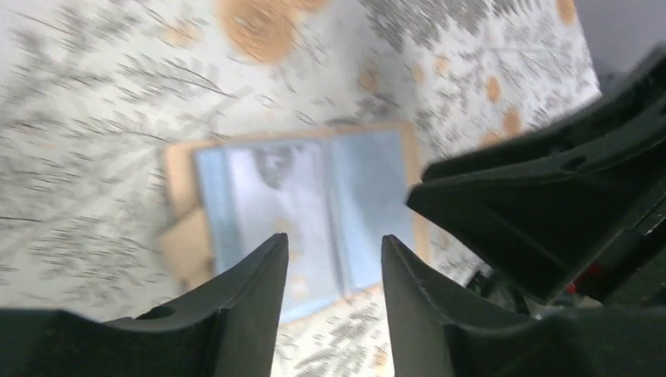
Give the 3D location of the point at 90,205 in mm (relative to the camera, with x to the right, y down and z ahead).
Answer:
(-104, 7, 162)

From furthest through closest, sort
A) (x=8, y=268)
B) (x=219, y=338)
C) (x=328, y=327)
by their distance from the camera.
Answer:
(x=328, y=327) → (x=8, y=268) → (x=219, y=338)

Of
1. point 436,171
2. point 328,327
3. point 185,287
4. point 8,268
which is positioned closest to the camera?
point 8,268

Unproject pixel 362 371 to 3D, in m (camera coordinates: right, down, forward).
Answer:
(0.019, 0.118, 0.239)

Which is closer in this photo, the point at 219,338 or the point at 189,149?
the point at 219,338

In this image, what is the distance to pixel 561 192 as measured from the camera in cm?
15.3

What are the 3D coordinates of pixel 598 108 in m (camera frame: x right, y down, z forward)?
(0.116, -0.035, 0.161)

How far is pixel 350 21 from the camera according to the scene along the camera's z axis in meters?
0.242

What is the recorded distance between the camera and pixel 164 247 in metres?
0.169

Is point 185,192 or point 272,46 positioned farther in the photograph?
point 272,46

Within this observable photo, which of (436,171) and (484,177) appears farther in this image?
(436,171)

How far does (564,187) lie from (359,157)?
0.394 ft

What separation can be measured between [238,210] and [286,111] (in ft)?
0.211

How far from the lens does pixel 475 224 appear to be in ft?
0.599

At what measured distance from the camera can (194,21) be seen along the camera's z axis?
0.619ft

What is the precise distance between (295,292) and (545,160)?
14.5 centimetres

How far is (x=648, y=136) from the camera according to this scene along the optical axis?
4.73 inches

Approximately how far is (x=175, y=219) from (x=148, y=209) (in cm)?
1.3

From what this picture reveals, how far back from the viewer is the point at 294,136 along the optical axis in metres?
0.216

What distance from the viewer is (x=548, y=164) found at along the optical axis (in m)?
0.153

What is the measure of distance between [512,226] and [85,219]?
7.45 inches

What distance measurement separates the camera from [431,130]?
280mm

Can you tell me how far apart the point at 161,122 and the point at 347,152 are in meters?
0.105
